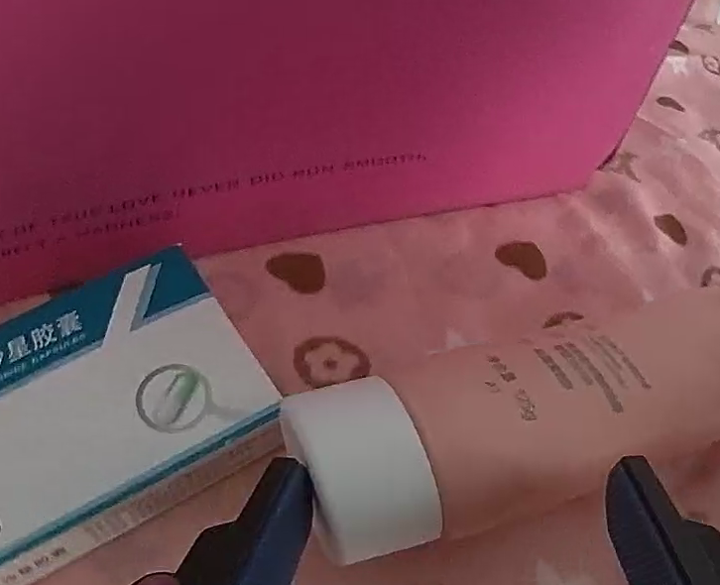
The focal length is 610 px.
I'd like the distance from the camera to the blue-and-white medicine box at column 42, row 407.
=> 13.5 centimeters.
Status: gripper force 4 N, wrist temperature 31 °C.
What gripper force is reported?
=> The reported gripper force is 4 N.
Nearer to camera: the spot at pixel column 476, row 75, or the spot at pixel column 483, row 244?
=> The spot at pixel column 476, row 75.
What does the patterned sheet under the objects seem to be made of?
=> Soft fabric
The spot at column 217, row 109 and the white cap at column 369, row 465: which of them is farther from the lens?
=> The spot at column 217, row 109.
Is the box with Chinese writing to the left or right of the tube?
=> Left
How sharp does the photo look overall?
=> Somewhat soft and blurry
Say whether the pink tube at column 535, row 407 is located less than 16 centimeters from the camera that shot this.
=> Yes.
